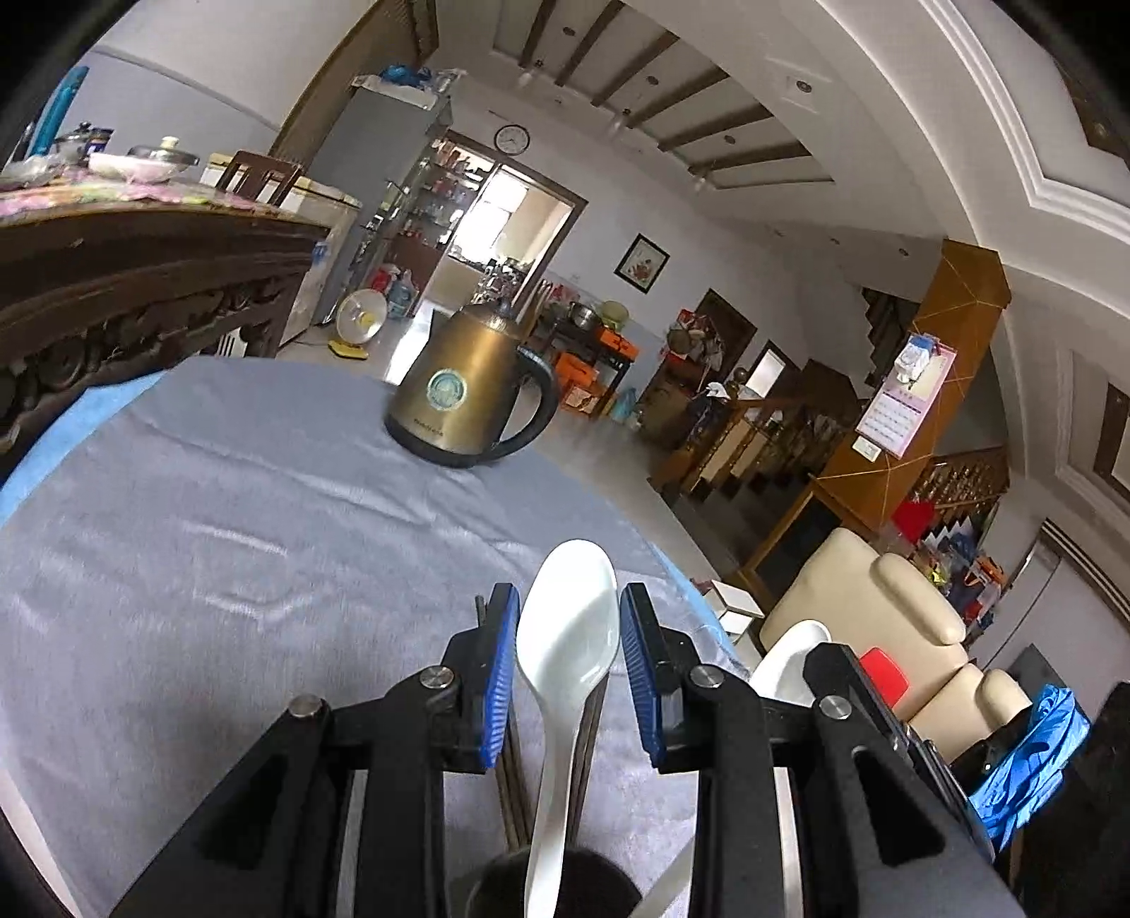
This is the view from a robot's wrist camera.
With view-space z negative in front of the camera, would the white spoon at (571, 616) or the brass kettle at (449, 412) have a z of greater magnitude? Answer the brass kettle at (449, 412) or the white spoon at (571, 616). the brass kettle
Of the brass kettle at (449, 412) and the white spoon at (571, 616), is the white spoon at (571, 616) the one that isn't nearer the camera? no
